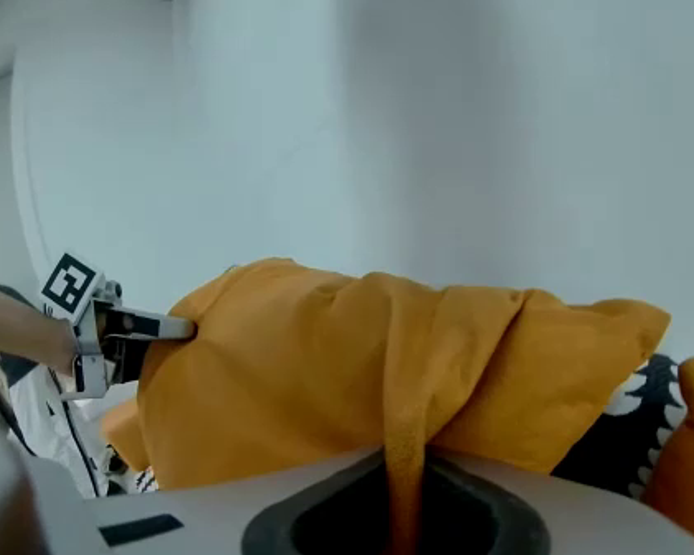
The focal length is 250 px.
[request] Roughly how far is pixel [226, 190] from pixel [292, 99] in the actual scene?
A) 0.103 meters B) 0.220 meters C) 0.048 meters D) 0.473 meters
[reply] D
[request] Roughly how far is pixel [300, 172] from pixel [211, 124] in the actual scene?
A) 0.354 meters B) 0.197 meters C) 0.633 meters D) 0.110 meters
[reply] C
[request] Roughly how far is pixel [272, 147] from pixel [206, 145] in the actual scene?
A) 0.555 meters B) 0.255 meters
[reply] A
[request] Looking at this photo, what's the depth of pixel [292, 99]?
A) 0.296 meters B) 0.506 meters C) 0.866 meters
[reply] B
